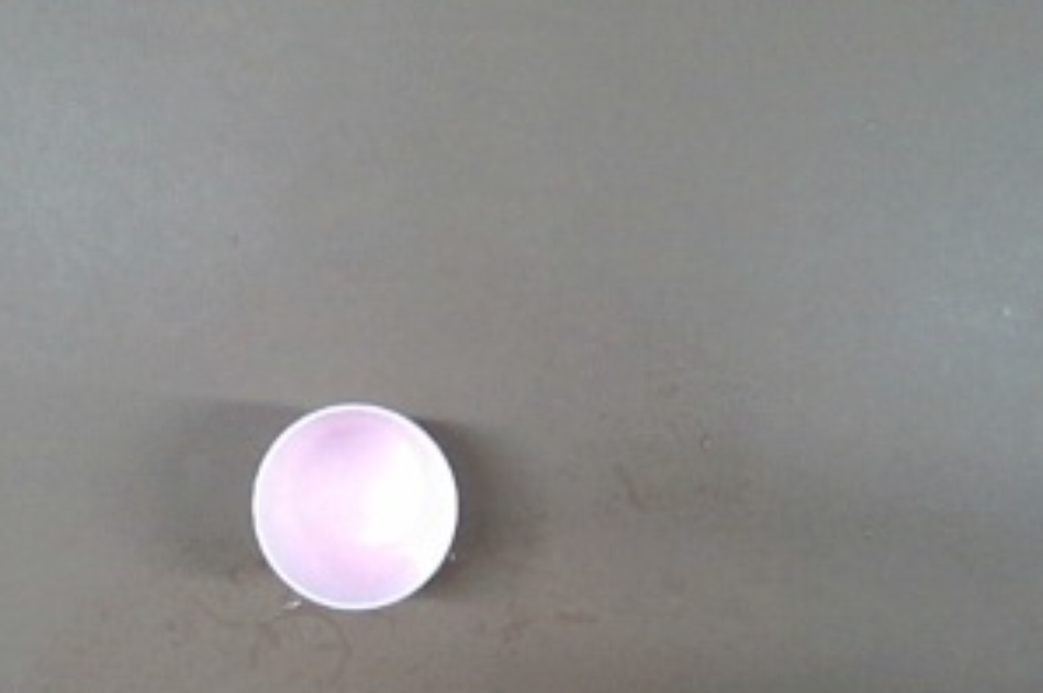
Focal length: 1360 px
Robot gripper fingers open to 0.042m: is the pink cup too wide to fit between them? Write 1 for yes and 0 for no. 1
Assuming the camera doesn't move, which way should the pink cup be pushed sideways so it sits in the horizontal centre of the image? right
